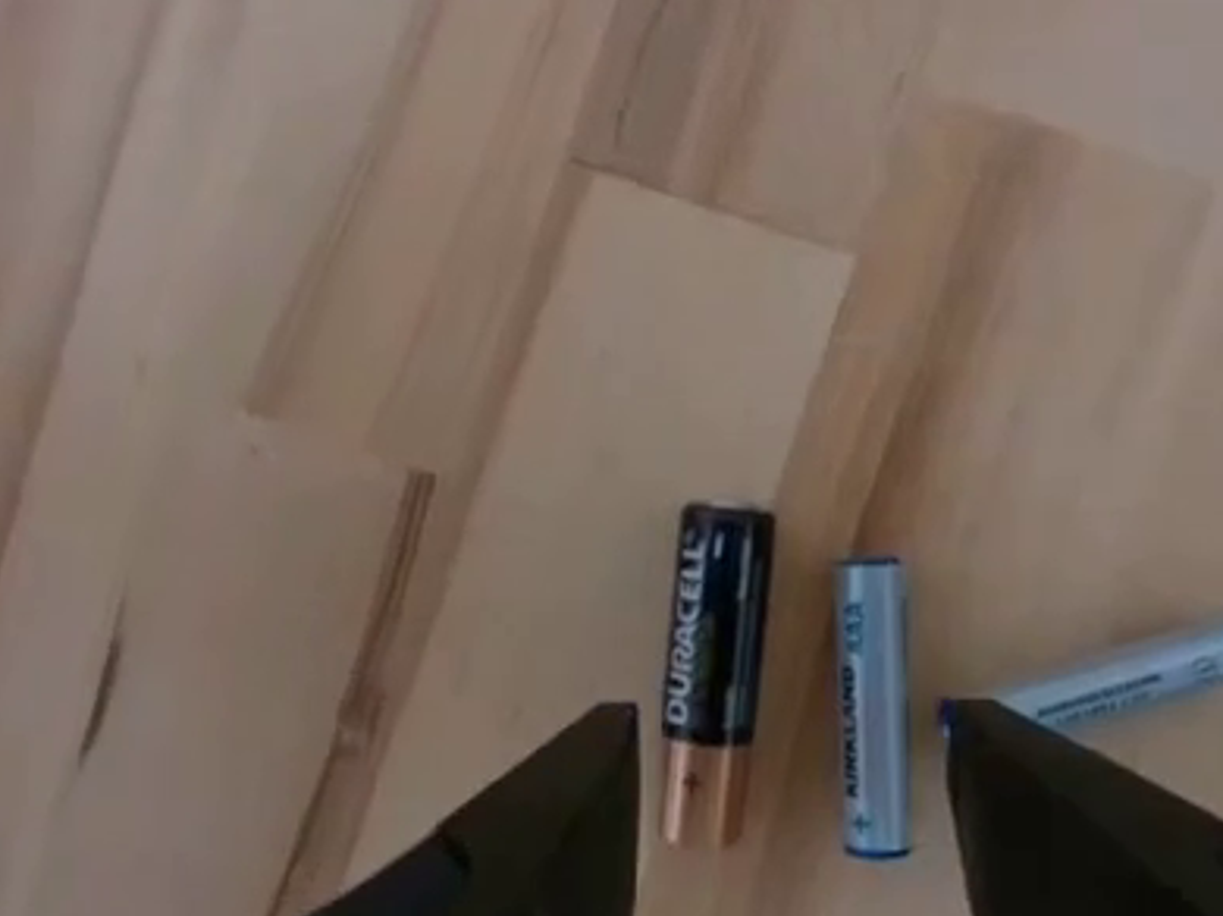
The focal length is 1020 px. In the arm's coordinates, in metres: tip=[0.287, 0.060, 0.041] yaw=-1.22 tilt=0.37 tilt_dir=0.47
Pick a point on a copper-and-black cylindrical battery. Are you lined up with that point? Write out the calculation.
Copper-and-black cylindrical battery: at (725, 550)
Where the gripper would land: (776, 704)
Error right in the picture ≈ -0.007 m
Error up in the picture ≈ 0.022 m
Picture right, in the arm's axes = (cos(yaw), sin(yaw)) = (cos(-1.22), sin(-1.22)) = (0.344, -0.939)
Picture up, in the arm's axes = (-sin(yaw), cos(yaw)) = (0.939, 0.344)
Move = error right * picture right + error up * picture up = -0.007 * (0.344, -0.939) + 0.022 * (0.939, 0.344) = (0.018, 0.014) m
New position = tip + move = (0.287, 0.060) + (0.018, 0.014) = (0.305, 0.074) m
Distance to move = sqrt(0.018^2 + 0.014^2) = 0.023 m
Lined up (within 0.02 m)? 0.023 >= 0.02, so no
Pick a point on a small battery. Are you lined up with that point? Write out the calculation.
Small battery: at (870, 591)
Where the gripper would land: (776, 704)
Error right in the picture ≈ 0.013 m
Error up in the picture ≈ 0.016 m
Picture right, in the arm's axes = (cos(yaw), sin(yaw)) = (cos(-1.22), sin(-1.22)) = (0.344, -0.939)
Picture up, in the arm's axes = (-sin(yaw), cos(yaw)) = (0.939, 0.344)
Move = error right * picture right + error up * picture up = 0.013 * (0.344, -0.939) + 0.016 * (0.939, 0.344) = (0.019, -0.007) m
New position = tip + move = (0.287, 0.060) + (0.019, -0.007) = (0.306, 0.053) m
Distance to move = sqrt(0.019^2 + (-0.007)^2) = 0.02025 m
Lined up (within 0.02 m)? 0.02025 >= 0.02, so no
